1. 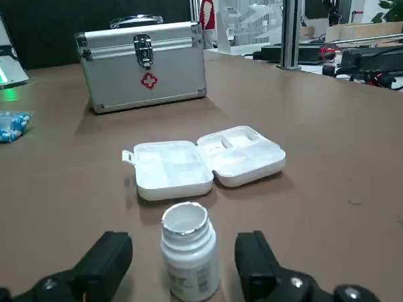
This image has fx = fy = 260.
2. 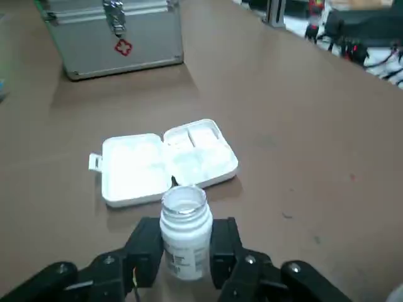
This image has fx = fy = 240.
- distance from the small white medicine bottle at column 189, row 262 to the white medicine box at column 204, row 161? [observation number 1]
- 16 cm.
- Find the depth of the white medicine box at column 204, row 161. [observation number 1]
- 28 cm.
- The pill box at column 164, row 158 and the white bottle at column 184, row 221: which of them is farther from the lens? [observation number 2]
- The pill box.
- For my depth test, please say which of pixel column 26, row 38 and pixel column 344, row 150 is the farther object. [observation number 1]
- Pixel column 26, row 38.
